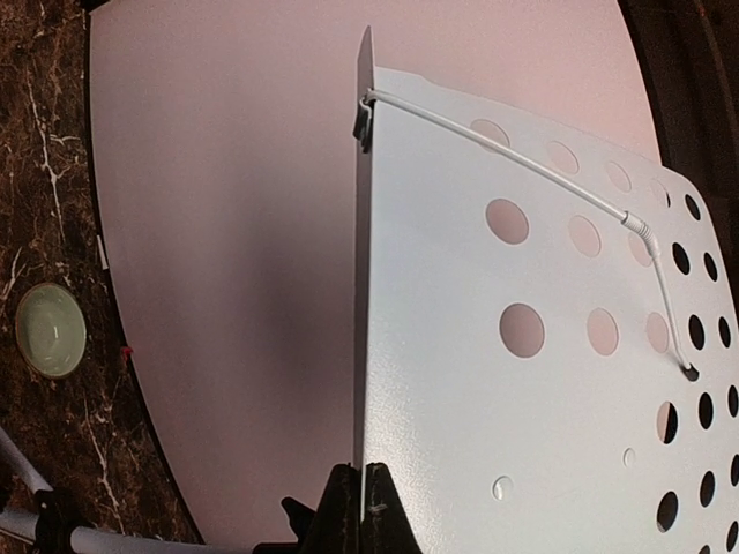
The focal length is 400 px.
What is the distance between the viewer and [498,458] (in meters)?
0.100

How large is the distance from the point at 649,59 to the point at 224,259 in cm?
245.1

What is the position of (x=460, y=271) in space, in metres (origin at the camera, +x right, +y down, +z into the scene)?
(0.030, -0.002, 0.116)

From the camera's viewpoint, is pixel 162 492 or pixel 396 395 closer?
pixel 396 395

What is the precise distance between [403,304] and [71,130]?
0.681 metres

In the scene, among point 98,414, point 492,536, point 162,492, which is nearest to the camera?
point 492,536

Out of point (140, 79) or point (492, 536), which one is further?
point (140, 79)

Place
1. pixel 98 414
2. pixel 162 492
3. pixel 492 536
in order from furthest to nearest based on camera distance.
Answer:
pixel 162 492 → pixel 98 414 → pixel 492 536

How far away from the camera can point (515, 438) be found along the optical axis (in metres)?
0.103

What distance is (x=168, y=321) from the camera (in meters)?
0.611

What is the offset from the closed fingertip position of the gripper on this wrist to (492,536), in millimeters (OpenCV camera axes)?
(39, 24, 1)

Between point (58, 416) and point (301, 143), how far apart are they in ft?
1.742

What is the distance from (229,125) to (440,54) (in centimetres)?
33.5

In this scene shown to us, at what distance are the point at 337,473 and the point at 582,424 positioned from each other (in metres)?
0.081

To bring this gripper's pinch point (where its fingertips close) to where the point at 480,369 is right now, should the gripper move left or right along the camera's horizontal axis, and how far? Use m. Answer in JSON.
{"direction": "right", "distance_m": 0.034}

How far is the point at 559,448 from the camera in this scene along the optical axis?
104mm

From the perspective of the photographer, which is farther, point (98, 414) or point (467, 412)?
point (98, 414)

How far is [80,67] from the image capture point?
0.517 m

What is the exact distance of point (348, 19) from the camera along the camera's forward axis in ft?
1.695

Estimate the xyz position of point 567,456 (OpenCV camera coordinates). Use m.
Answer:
(0.065, 0.056, 0.103)

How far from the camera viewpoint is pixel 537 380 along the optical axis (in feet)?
0.361

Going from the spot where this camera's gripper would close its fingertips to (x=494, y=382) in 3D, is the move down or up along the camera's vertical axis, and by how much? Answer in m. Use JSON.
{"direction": "up", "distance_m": 0.022}

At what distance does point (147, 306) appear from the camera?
611 millimetres

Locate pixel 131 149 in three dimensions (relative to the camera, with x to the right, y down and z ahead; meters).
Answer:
(-0.388, -0.219, 0.574)

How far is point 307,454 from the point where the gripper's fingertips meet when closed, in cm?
59.1

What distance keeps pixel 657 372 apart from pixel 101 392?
671 mm

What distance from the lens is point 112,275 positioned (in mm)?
609
